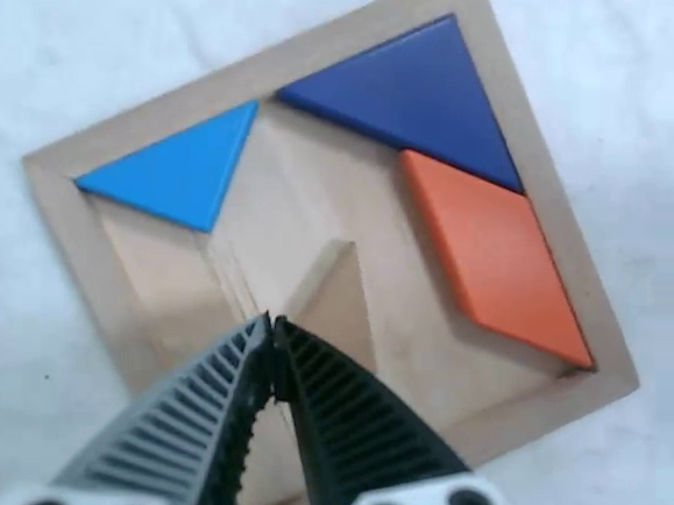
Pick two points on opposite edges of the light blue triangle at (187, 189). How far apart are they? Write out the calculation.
Actual span ~ 2.5 cm
Edges: (165, 139), (206, 231)
Span in the image = sqrt((206 - 165)**2 + (231 - 139)**2) = 101 px
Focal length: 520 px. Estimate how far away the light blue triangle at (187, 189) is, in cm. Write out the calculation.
Depth = focal length * actual span / span in the image = 520 * 2.5 / 101 = 12.9 cm
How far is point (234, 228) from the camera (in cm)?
13.9
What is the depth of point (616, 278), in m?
0.147
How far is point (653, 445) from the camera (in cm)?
15.0
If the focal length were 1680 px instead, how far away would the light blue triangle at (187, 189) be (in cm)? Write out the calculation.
Depth = focal length * actual span / span in the image = 1680 * 2.5 / 101 = 41.6 cm
